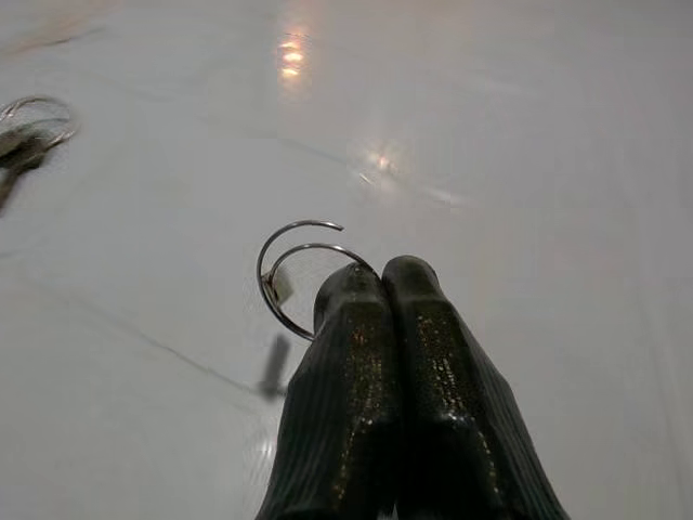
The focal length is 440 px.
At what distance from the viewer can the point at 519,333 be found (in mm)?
151

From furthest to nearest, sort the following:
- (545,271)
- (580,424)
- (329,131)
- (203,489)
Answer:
(329,131) > (545,271) > (580,424) > (203,489)

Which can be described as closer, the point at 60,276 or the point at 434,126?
the point at 60,276

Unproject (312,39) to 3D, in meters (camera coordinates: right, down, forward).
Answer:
(-0.023, -0.145, 0.297)

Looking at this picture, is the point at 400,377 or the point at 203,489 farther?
the point at 203,489

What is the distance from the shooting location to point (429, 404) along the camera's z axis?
0.060 metres

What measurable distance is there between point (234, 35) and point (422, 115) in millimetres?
146

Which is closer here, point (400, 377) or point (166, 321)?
point (400, 377)

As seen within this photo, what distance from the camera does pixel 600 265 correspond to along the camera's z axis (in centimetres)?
17.6

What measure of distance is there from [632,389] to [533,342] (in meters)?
0.033

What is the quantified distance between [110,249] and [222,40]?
18.6 cm

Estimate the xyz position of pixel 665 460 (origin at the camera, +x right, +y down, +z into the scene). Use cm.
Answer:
(9.2, 6.0, 12.6)

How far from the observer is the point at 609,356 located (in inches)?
5.82

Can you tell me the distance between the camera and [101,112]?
218 millimetres

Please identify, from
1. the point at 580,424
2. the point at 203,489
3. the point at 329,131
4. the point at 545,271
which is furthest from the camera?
the point at 329,131

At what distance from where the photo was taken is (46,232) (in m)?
0.164

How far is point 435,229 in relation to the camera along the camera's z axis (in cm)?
18.1

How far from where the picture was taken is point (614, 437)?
13.0cm

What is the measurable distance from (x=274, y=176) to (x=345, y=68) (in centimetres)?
11.4

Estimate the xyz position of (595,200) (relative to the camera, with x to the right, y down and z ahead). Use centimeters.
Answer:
(11.6, -2.4, 20.4)

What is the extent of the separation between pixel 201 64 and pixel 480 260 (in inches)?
7.96

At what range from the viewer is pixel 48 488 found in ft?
0.352

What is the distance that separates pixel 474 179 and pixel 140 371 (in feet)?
0.523
